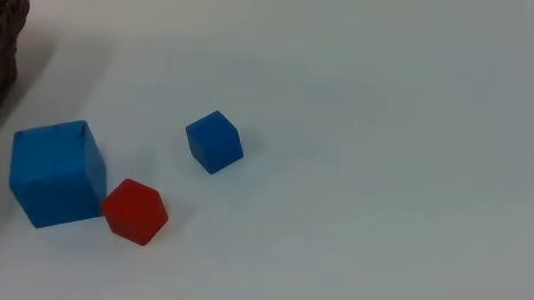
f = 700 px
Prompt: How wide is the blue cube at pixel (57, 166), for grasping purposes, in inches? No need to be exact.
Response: ~3 in.

